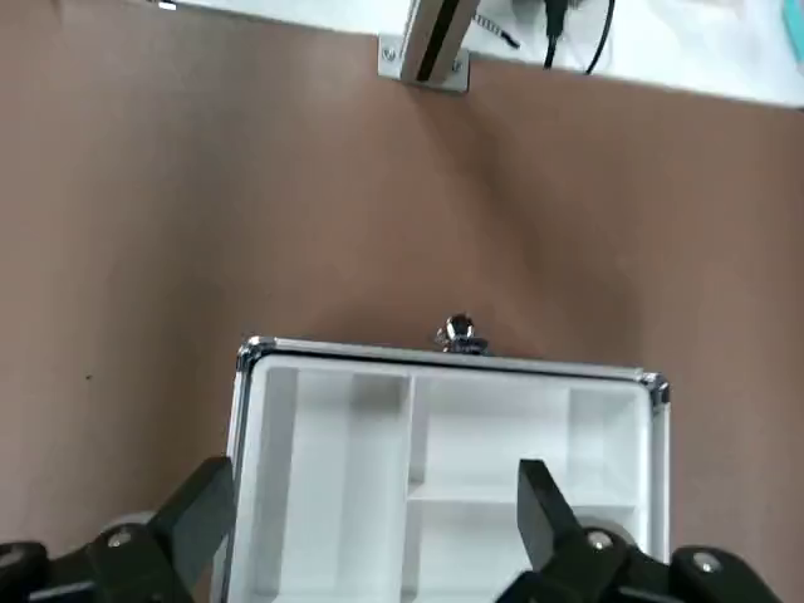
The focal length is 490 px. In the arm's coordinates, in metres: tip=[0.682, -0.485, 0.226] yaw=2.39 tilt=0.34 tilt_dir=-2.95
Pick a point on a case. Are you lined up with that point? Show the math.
Case: pixel (374, 455)
Spot straight below the gripper: (347, 425)
Error right in the image ≈ 0.016 m
Error up in the image ≈ -0.018 m
Image right, in the arm's axes = (cos(yaw), sin(yaw)) = (cos(2.39), sin(2.39)) = (-0.731, 0.683)
Image up, in the arm's axes = (-sin(yaw), cos(yaw)) = (-0.683, -0.731)
Move = error right × image right + error up × image up = 0.016 × (-0.731, 0.683) + (-0.018) × (-0.683, -0.731) = (0.001, 0.024) m
New position = tip + move = (0.682, -0.485) + (0.001, 0.024) = (0.683, -0.461) m
Length of the move = √(0.001² + 0.024²) = 0.024 m
Lined up (within 0.02 m)? 0.024 ≥ 0.02, so no
